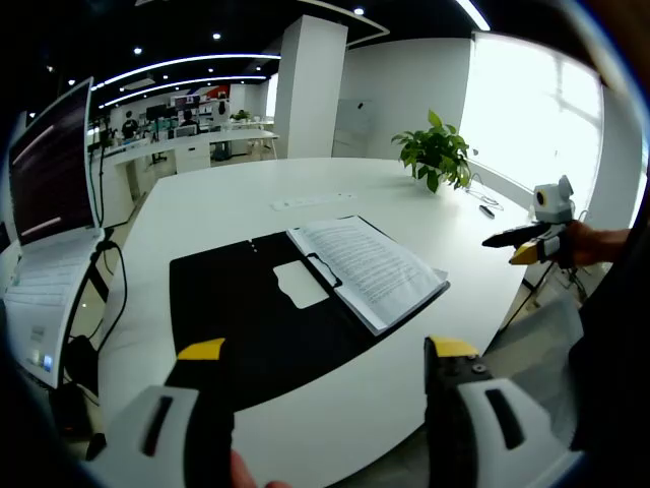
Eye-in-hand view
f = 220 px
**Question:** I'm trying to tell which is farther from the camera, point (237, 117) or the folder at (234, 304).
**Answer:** point (237, 117)

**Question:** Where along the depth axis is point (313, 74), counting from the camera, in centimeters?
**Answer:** about 219 cm

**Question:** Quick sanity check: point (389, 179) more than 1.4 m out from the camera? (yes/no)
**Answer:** no

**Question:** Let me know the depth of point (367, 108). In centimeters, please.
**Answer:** about 280 cm

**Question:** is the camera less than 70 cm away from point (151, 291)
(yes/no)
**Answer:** yes

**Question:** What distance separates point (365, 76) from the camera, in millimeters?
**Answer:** about 2664 mm

